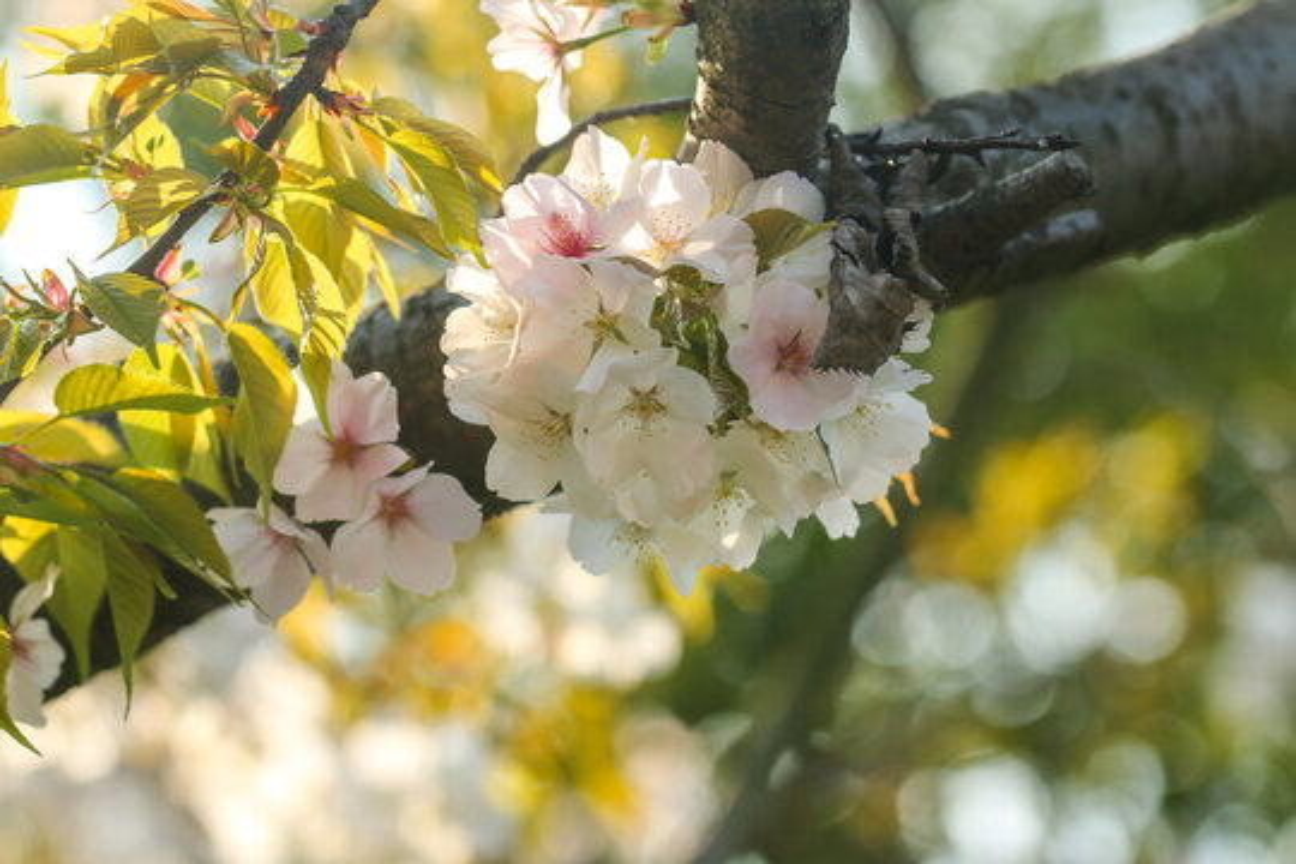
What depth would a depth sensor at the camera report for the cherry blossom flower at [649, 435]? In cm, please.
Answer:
~38.4 centimetres
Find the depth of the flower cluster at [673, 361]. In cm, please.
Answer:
~38.3 centimetres
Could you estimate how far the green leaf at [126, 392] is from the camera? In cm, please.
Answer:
~38.5 centimetres
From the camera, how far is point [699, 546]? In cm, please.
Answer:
~42.7 centimetres
